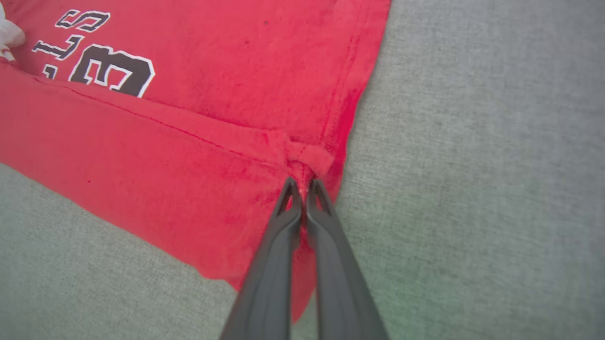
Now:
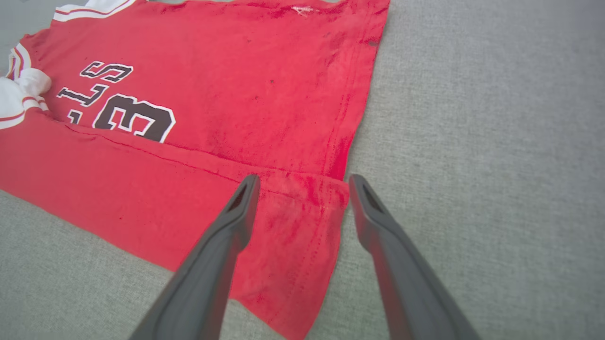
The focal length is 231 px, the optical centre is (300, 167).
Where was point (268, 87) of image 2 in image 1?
[261, 29]
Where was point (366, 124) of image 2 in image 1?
[378, 73]
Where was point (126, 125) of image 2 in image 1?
[102, 79]
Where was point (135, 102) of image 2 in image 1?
[111, 52]
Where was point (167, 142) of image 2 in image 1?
[145, 97]
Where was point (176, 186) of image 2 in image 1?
[155, 147]
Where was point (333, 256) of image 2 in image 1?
hidden
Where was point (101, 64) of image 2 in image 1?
[77, 12]
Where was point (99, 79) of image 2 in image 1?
[75, 29]
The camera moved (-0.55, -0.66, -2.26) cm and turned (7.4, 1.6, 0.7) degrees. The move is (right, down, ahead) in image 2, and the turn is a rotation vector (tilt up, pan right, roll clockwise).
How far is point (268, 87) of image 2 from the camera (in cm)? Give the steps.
Same point in image 1: (261, 29)
Lens distortion: small
With the camera's turn undone = (261, 29) rotated by (-7.4, -1.6, -0.7) degrees = (256, 67)
Shift in y = 67 - 87 = -20 px
Pixels from centre = 67 - 167 = -100 px
Depth = (focal length * move down - pixels from centre * move ahead) / shift = (231 * (-0.66) - (-100) * (-2.26)) / (-20) = (-152.46 - 226) / (-20) = -378.46 / (-20) = 18.9 cm
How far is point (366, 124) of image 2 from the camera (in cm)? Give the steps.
Same point in image 1: (378, 73)
Lens distortion: small
With the camera's turn undone = (378, 73) rotated by (-7.4, -1.6, -0.7) degrees = (367, 106)
Shift in y = 106 - 124 = -18 px
Pixels from centre = 106 - 167 = -61 px
Depth = (focal length * move down - pixels from centre * move ahead) / shift = (231 * (-0.66) - (-61) * (-2.26)) / (-18) = (-152.46 - 137.86) / (-18) = -290.32 / (-18) = 16.1 cm
